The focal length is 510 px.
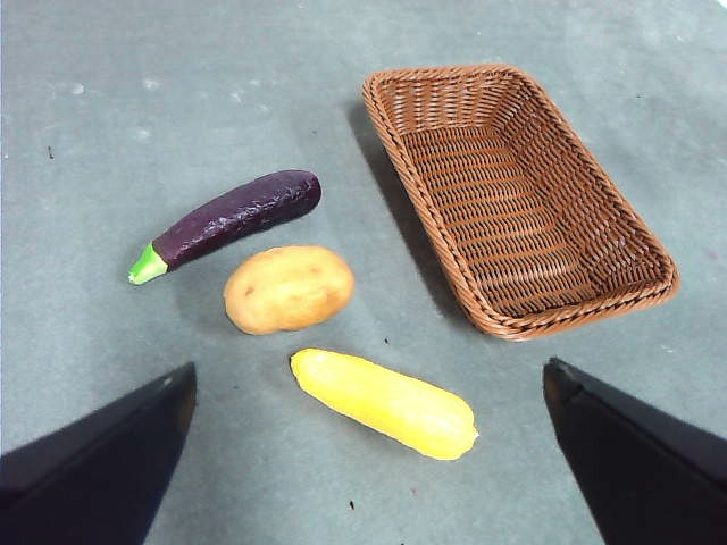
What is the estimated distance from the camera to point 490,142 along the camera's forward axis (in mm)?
565

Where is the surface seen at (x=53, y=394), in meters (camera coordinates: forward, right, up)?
(0.340, -0.209, -0.080)

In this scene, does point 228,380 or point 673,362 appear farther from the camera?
point 673,362

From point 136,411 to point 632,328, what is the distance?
0.462 meters

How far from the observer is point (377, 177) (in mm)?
515

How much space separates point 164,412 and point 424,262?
0.367m

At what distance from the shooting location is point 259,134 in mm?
515

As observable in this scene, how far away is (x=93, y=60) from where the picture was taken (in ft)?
1.734

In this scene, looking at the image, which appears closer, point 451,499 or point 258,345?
point 451,499

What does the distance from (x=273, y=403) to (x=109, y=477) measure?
10.93 inches

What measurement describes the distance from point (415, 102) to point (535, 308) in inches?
9.57

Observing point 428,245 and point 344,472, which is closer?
point 344,472

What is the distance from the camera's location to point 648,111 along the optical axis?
0.673 metres

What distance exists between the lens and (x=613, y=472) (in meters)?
0.102

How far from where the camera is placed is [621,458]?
99 mm

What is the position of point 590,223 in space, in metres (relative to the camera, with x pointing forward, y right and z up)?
(0.485, 0.204, 0.047)

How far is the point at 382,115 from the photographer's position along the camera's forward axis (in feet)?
1.537

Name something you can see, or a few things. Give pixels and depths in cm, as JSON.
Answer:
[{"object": "potato", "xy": [289, 288], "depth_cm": 35.9}, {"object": "basket", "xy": [518, 194], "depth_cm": 52.5}, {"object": "yellow vegetable", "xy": [383, 402], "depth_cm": 34.0}, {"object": "eggplant", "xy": [232, 216], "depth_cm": 41.0}]
